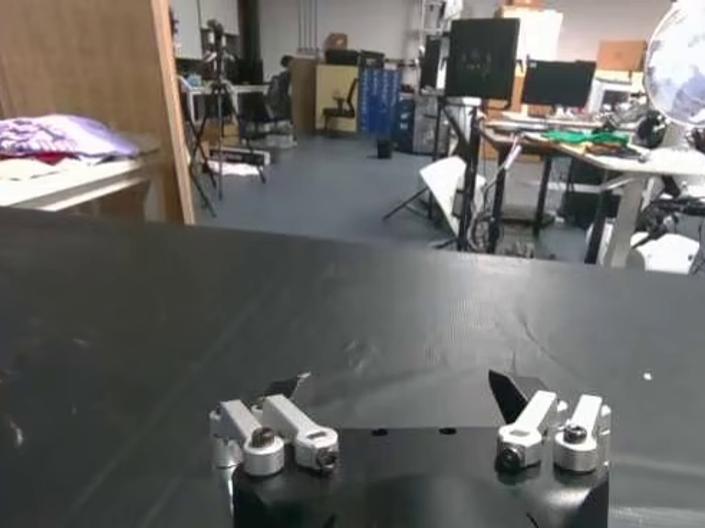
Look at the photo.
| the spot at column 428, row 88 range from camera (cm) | 295.0 |
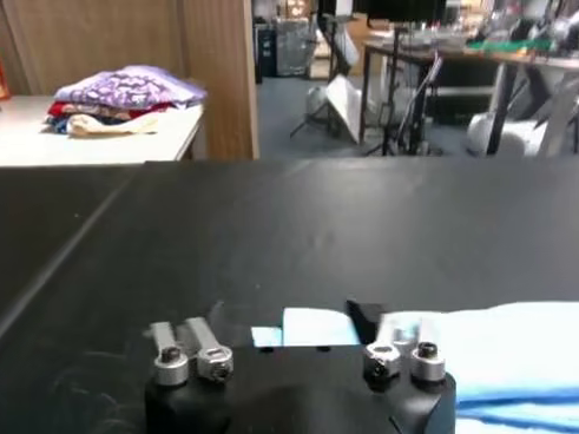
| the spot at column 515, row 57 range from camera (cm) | 158.2 |
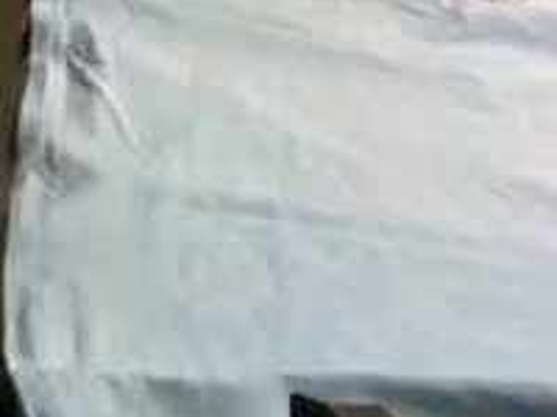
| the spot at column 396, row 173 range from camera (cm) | 41.6 |
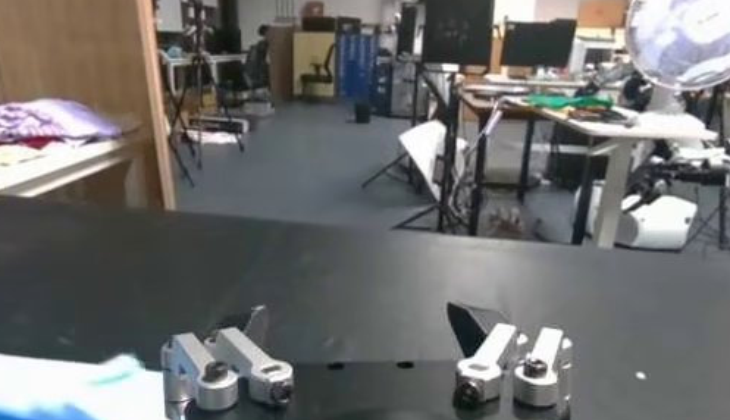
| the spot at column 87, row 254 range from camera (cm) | 53.6 |
